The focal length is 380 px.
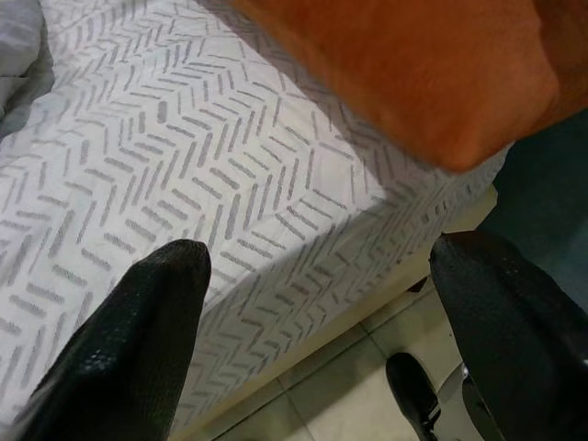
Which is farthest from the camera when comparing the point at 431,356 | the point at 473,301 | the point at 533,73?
the point at 431,356

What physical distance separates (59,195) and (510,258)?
346 millimetres

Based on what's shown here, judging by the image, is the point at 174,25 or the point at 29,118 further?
the point at 174,25

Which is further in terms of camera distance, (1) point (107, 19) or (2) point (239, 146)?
(1) point (107, 19)

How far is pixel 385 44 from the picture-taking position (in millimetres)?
278

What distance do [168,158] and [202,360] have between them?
0.184 meters

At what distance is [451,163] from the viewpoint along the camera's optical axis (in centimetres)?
24.4

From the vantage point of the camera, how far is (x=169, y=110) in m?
0.371

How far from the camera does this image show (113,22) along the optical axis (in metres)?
0.467

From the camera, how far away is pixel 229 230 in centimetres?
30.8

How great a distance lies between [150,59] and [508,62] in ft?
1.196

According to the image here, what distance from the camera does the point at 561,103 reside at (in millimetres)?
262

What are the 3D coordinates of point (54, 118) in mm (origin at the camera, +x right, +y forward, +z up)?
(-247, 369, 105)

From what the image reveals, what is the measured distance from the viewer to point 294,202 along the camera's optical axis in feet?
1.066

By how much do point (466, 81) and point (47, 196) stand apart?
1.129 ft

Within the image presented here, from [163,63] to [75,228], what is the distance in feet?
0.719

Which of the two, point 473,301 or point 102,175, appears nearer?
point 473,301

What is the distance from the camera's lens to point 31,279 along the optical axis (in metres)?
0.275

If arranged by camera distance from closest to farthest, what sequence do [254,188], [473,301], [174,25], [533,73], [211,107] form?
[473,301] < [533,73] < [254,188] < [211,107] < [174,25]

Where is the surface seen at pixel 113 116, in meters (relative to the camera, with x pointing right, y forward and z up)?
(-0.186, 0.368, 0.107)

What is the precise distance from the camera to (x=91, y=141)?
0.348 meters

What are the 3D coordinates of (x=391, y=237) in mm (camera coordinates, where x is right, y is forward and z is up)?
(99, 394, -17)

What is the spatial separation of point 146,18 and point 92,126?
20.0 centimetres
